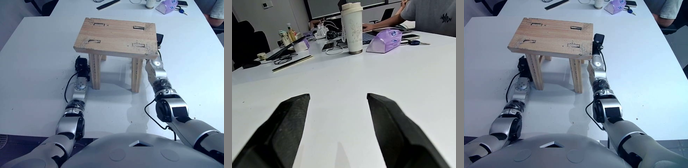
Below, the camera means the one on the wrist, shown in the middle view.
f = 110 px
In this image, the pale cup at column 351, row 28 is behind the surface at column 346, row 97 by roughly 0.17 meters.
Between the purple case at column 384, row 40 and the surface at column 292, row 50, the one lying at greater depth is the surface at column 292, row 50.
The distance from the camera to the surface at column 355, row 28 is 0.41 meters.
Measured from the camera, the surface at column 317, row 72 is 0.38 meters away.
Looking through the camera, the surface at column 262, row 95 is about 0.31 meters away.
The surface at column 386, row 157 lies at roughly 0.07 meters from the camera.
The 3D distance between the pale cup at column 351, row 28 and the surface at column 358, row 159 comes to 0.43 meters.
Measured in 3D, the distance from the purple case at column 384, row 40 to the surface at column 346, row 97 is 0.30 meters.
